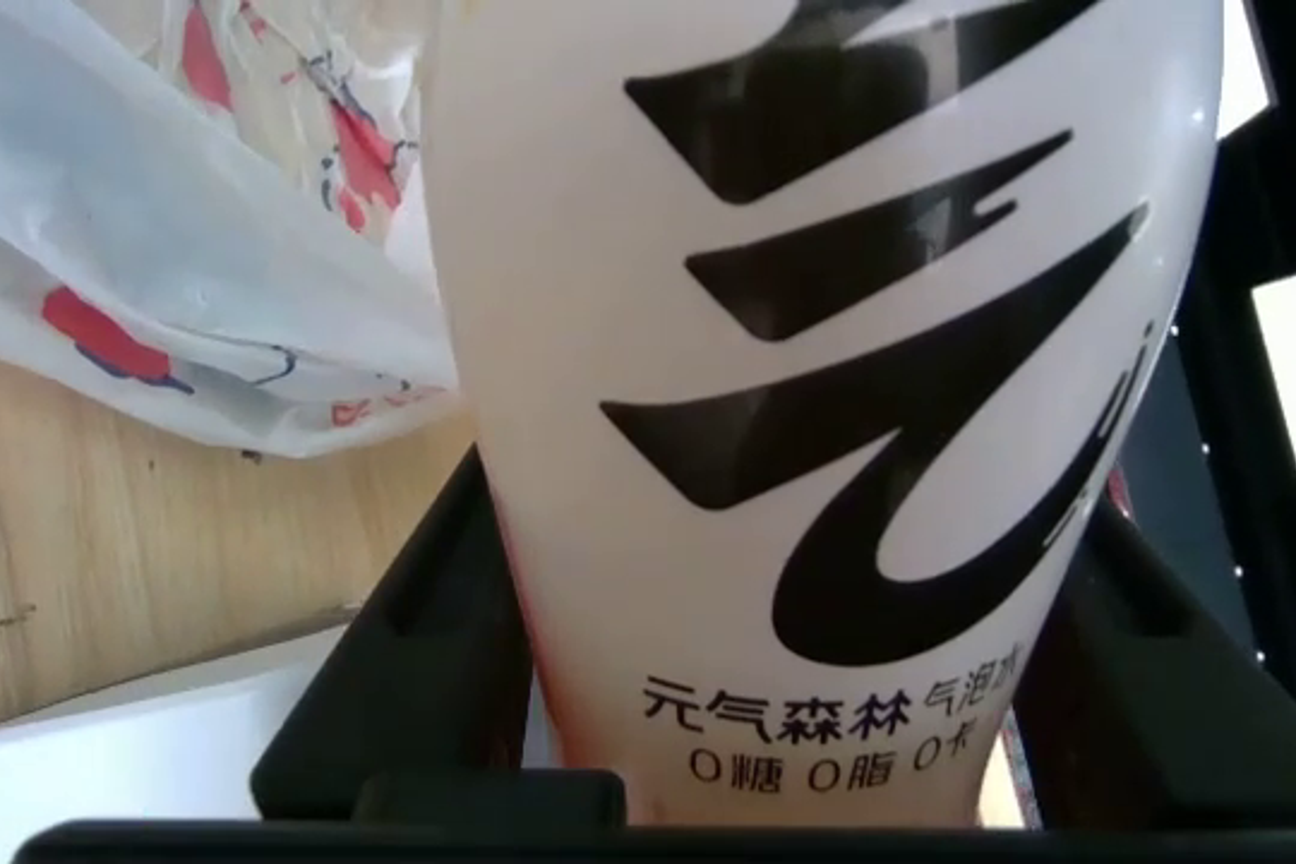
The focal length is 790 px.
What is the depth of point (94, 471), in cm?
14.7
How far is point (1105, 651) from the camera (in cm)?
7.8
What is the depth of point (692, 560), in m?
0.07
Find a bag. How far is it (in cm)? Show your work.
Position in the image: (154, 277)
Endpoints: (109, 405), (227, 129)
Size in pixels = √((227 - 109)² + (405 - 129)²) = 300 px
True size ≈ 5.5 cm
Depth = focal length · true size / size in pixels = 790 · 5.5 / 300 = 14.5 cm
